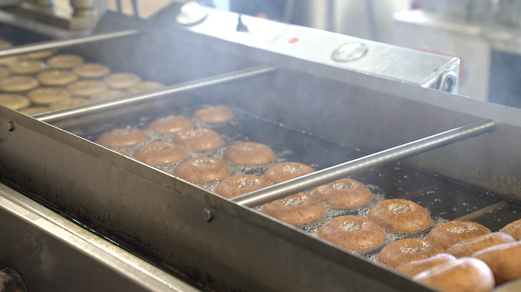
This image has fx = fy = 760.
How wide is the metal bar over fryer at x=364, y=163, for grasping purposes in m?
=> 0.019m
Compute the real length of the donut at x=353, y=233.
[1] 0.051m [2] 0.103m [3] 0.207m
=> [2] 0.103m
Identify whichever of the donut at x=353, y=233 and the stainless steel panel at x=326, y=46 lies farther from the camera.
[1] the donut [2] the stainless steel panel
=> [2] the stainless steel panel
